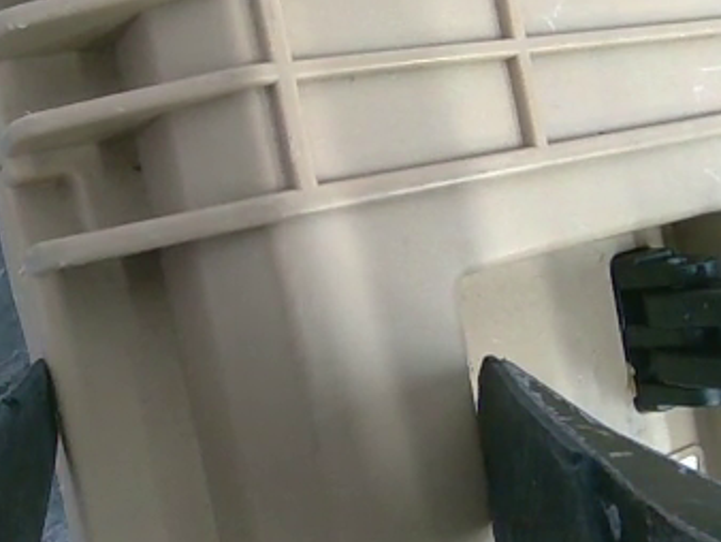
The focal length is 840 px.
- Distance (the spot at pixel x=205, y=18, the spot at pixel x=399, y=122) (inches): 1.3
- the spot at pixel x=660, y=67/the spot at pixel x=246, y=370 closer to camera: spot at pixel x=246, y=370
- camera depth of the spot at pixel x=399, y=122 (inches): 5.2
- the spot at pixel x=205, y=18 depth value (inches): 4.7
